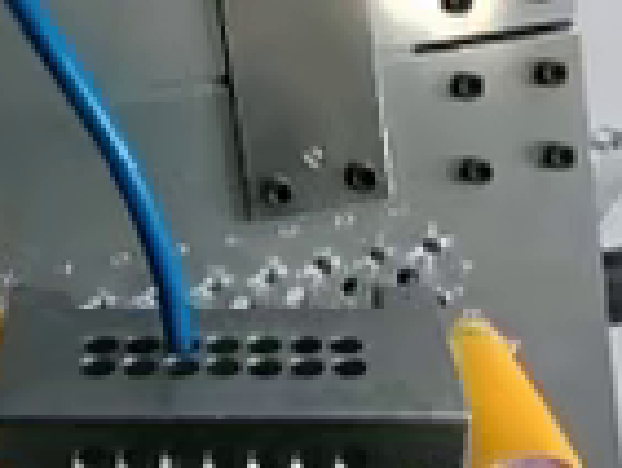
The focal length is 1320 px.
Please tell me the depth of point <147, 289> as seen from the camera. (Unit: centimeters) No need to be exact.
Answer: About 46 centimeters.
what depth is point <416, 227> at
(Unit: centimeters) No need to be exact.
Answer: About 47 centimeters.
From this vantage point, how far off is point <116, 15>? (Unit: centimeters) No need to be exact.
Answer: About 44 centimeters.
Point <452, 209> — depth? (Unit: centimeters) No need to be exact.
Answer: About 47 centimeters.
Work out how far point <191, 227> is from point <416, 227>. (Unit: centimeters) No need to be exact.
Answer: About 8 centimeters.
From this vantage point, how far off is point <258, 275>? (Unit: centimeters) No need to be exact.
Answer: About 46 centimeters.
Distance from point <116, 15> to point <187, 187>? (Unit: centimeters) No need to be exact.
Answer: About 6 centimeters.
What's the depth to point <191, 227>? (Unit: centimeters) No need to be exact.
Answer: About 46 centimeters.
